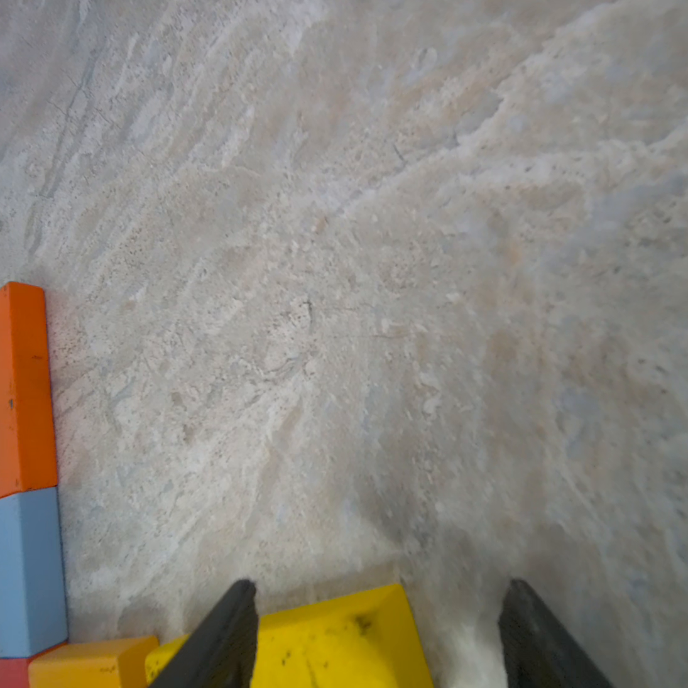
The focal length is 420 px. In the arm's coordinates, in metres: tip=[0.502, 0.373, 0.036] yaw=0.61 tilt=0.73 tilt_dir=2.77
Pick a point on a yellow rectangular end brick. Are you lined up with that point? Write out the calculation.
Yellow rectangular end brick: at (341, 658)
Going straight down, the gripper lands at: (412, 582)
Gap right in the picture ≈ -0.013 m
Gap up in the picture ≈ -0.014 m
Picture right, in the arm's axes = (cos(yaw), sin(yaw)) = (cos(0.61), sin(0.61)) = (0.820, 0.573)
Picture up, in the arm's axes = (-sin(yaw), cos(yaw)) = (-0.573, 0.820)
Move = gap right * picture right + gap up * picture up = -0.013 * (0.820, 0.573) + (-0.014) * (-0.573, 0.820) = (-0.003, -0.019) m
New position = tip + move = (0.502, 0.373) + (-0.003, -0.019) = (0.499, 0.354) m
Distance to move = sqrt((-0.003)^2 + (-0.019)^2) = 0.019 m
Lined up (within 0.02 m)? 0.019 < 0.02, so yes
